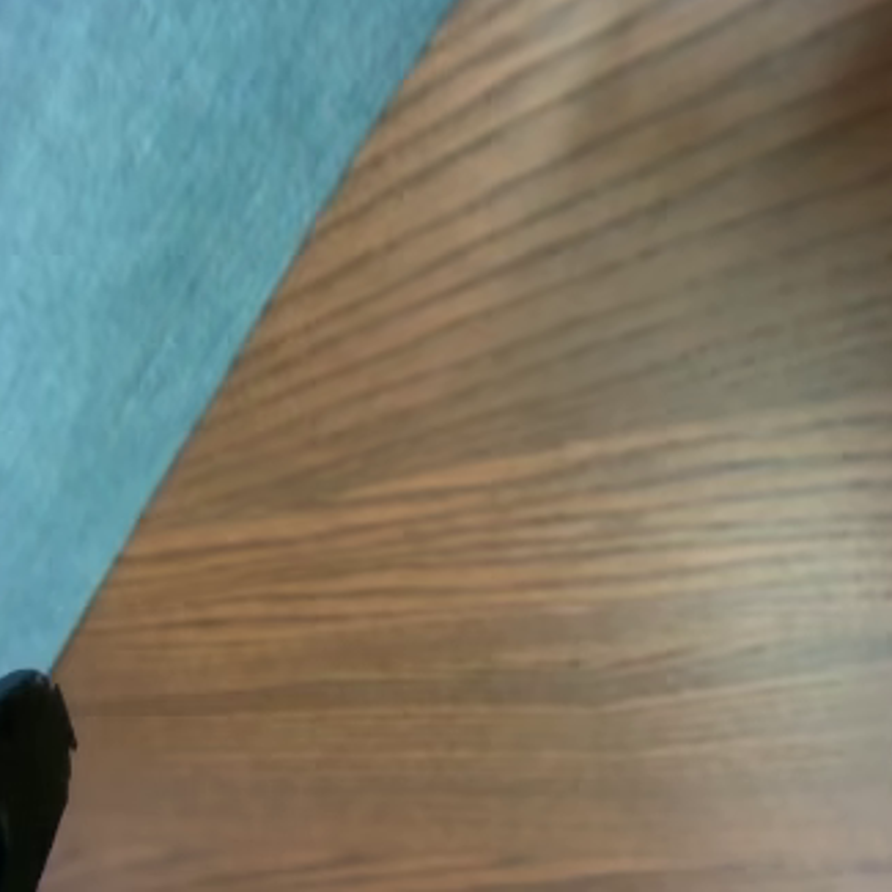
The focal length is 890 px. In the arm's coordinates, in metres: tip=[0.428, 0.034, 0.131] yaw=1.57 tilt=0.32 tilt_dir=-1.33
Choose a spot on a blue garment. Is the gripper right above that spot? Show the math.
Blue garment: at (6, 111)
Where the gripper would land: (665, 276)
Offset right in the image ≈ -0.186 m
Offset up in the image ≈ 0.025 m
Image right, in the arm's axes = (cos(yaw), sin(yaw)) = (cos(1.57), sin(1.57)) = (0.001, 1.000)
Image up, in the arm's axes = (-sin(yaw), cos(yaw)) = (-1.000, 0.001)
Move = offset right × image right + offset up × image up = -0.186 × (0.001, 1.000) + 0.025 × (-1.000, 0.001) = (-0.025, -0.186) m
Target = tip + move = (0.428, 0.034) + (-0.025, -0.186) = (0.403, -0.152) m
Distance to move = √((-0.025)² + (-0.186)²) = 0.188 m
Lined up (within 0.02 m)? 0.188 ≥ 0.02, so no
